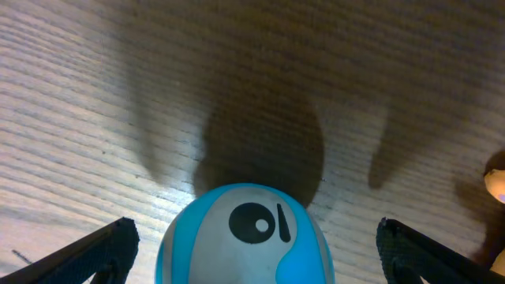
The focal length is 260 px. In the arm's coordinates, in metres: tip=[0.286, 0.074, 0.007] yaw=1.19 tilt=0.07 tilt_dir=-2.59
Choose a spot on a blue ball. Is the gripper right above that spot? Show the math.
Blue ball: at (245, 237)
Spot straight below the gripper: (255, 199)
Offset right in the picture ≈ -0.001 m
Offset up in the picture ≈ 0.014 m (measured parallel to the ground, though from here the point appears below the landing spot)
Picture right, in the arm's axes = (cos(yaw), sin(yaw)) = (cos(1.19), sin(1.19)) = (0.372, 0.928)
Picture up, in the arm's axes = (-sin(yaw), cos(yaw)) = (-0.928, 0.372)
Move = offset right · picture right + offset up · picture up = -0.001 · (0.372, 0.928) + 0.014 · (-0.928, 0.372) = (-0.013, 0.004) m
Target = tip + move = (0.286, 0.074) + (-0.013, 0.004) = (0.273, 0.078) m
Distance to move = √((-0.013)² + 0.004²) = 0.014 m
Lined up (within 0.02 m)? 0.014 < 0.02, so yes
